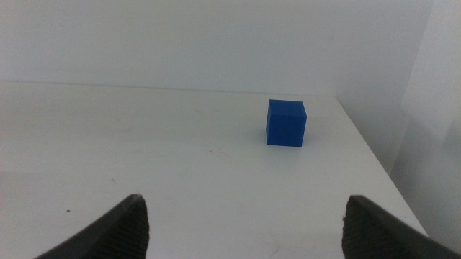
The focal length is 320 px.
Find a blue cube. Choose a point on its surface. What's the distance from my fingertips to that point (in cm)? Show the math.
Where the fingertips would meet: pixel (245, 218), depth ≈ 11.9 cm
Blue cube: pixel (287, 116), depth ≈ 44.6 cm
Ahead = object depth - fingertip depth = 44.6 - 11.9 = 32.7 cm
Right of the fingertips ≈ 7.7 cm
Down from the fingertips ≈ -5.3 cm
Total distance = √(ahead² + right² + down²) = √(32.7² + 7.7² + (-5.3)²) = 34.0 cm
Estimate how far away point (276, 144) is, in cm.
46.9
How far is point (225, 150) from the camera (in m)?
0.46
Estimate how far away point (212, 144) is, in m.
0.47
